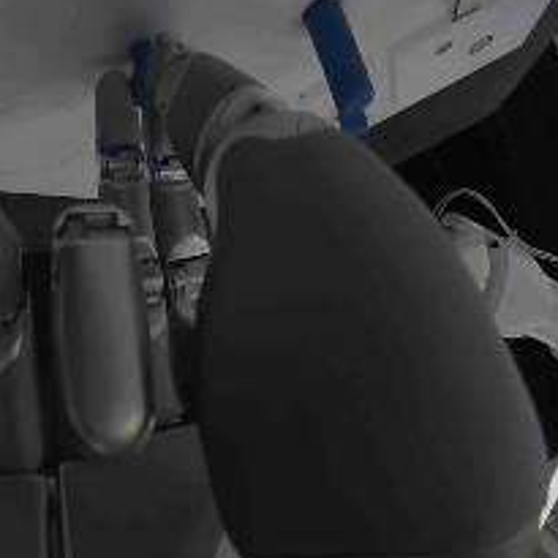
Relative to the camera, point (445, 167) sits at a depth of one thousand two hundred eighty-five millimetres.
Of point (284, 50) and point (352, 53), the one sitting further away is point (284, 50).
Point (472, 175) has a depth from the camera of one thousand two hundred seventy-three millimetres.
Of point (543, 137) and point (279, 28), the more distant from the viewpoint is point (543, 137).
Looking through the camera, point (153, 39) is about one hundred six millimetres away.
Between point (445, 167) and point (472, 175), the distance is one hundred fourteen millimetres.
